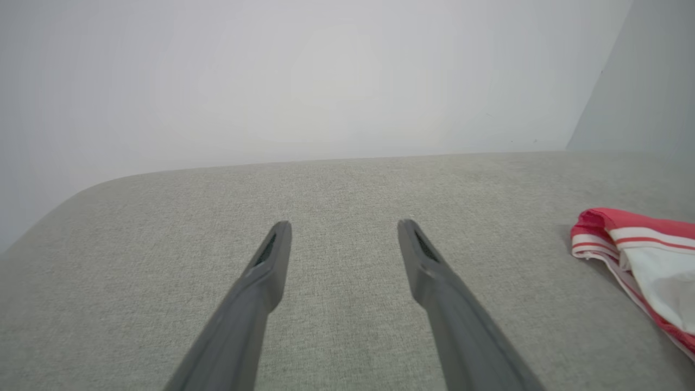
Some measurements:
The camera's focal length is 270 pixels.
Measured from the camera, the farther of the spot at (x=57, y=210) and the spot at (x=308, y=45) is the spot at (x=308, y=45).
Measured from the camera, the farther of the spot at (x=67, y=299) and the spot at (x=172, y=348) is the spot at (x=67, y=299).
Measured from the camera, the farther of the spot at (x=129, y=259) and the spot at (x=345, y=292) is the spot at (x=129, y=259).
Relative to the camera, the spot at (x=620, y=361) sits at a depth of 0.163 meters.
The spot at (x=308, y=45) lies at a distance from the spot at (x=57, y=210) of about 0.445 meters.
